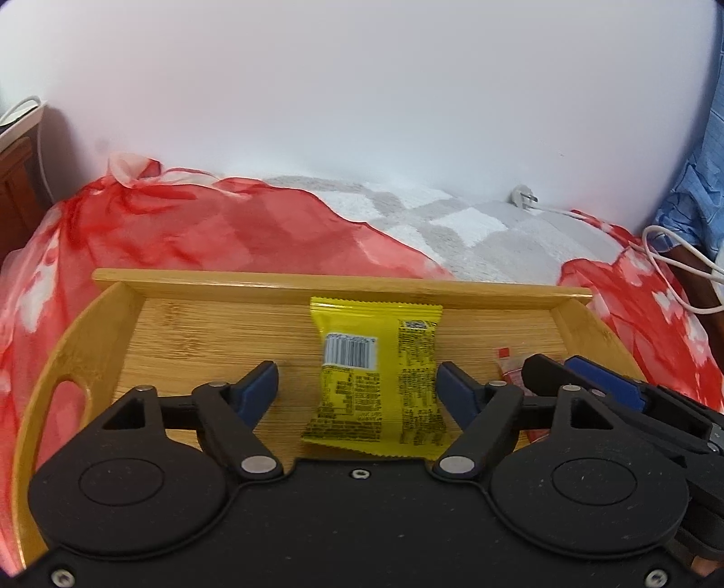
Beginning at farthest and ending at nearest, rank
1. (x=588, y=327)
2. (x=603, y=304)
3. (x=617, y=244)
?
(x=617, y=244) > (x=603, y=304) > (x=588, y=327)

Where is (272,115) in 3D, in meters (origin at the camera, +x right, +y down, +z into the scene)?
(-0.096, -0.189, 0.332)

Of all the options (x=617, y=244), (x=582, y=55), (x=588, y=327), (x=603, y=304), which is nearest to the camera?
(x=588, y=327)

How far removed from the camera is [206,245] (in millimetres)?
253

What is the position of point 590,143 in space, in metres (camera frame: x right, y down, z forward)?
(0.318, -0.196, 0.356)

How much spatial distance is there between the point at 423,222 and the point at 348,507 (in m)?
0.296

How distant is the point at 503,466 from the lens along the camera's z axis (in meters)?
0.056

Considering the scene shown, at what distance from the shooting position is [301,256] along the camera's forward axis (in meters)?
0.256

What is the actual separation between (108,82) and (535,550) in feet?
1.591

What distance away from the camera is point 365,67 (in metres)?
0.299

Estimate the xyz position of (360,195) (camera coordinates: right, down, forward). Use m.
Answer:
(0.001, -0.093, 0.341)

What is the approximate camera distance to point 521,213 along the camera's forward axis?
1.307ft

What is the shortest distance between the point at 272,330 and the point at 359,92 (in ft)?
0.889

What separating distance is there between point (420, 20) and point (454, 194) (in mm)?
228

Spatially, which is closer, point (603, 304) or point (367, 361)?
point (367, 361)

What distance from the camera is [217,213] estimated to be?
0.280 metres

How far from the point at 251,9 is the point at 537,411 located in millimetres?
383

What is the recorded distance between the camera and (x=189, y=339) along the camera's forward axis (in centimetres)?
18.1

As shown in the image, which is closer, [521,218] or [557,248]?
[557,248]

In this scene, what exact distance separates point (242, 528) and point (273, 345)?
147 mm

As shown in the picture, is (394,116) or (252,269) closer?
(252,269)

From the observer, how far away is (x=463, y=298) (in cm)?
21.7

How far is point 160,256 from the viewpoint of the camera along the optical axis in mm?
237
